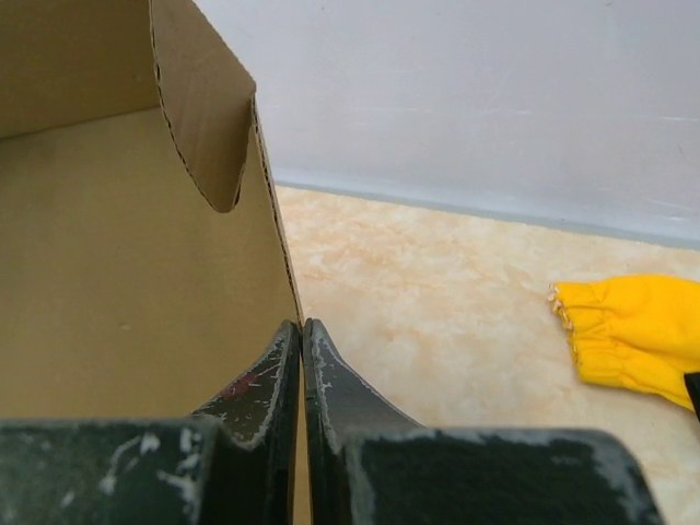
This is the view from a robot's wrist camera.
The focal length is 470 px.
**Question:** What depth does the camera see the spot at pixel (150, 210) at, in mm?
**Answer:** 194 mm

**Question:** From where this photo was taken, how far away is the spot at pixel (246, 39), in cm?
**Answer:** 49.7 cm

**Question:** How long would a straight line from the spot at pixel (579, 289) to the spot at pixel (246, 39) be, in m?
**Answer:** 0.404 m

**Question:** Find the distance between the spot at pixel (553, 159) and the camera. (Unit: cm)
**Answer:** 41.6 cm

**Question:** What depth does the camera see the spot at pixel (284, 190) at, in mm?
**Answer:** 571 mm

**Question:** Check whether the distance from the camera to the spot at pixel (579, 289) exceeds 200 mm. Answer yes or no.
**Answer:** Yes

